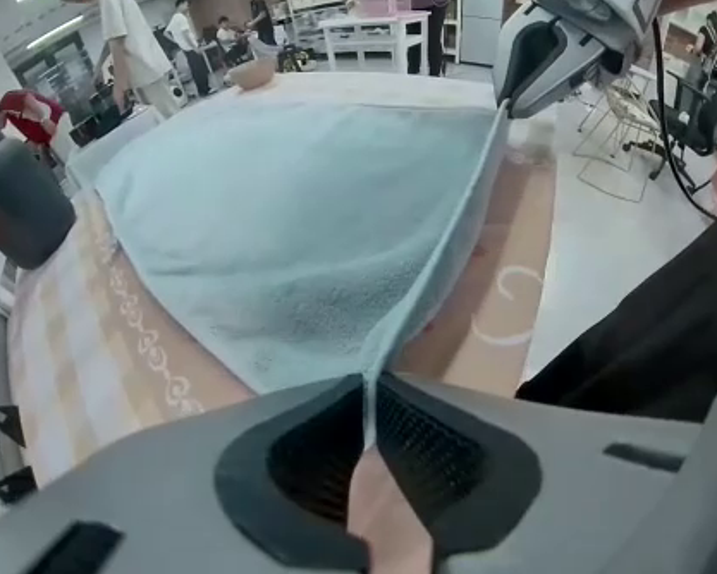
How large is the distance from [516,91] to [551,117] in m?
0.138

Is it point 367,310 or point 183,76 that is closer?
point 367,310

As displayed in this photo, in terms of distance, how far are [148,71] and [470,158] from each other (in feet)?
6.420

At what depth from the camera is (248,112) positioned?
345 millimetres

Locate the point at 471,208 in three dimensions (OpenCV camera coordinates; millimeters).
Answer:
(73, -49, 154)

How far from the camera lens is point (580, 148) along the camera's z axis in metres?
1.467

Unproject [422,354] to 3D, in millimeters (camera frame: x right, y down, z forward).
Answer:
(33, 36, 133)

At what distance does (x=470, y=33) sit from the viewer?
2294 millimetres

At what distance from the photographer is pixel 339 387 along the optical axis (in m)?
0.100

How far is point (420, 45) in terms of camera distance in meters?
1.694

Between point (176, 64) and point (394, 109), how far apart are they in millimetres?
5432

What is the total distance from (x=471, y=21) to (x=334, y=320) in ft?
13.830

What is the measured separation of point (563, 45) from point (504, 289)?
21.7cm

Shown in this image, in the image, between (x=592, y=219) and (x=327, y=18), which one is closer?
(x=592, y=219)

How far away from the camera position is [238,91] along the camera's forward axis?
0.457 metres

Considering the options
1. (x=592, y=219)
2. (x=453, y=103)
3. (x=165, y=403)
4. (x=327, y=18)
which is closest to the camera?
(x=165, y=403)

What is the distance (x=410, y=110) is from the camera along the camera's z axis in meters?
0.260

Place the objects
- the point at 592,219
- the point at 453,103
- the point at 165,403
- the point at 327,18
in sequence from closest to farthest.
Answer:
the point at 165,403 → the point at 453,103 → the point at 592,219 → the point at 327,18

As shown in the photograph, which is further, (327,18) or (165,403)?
(327,18)

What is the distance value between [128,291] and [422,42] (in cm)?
269.5

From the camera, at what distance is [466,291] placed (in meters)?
0.147

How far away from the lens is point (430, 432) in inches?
3.04

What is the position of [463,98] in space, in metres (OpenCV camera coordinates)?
(0.143, -0.251, 0.280)
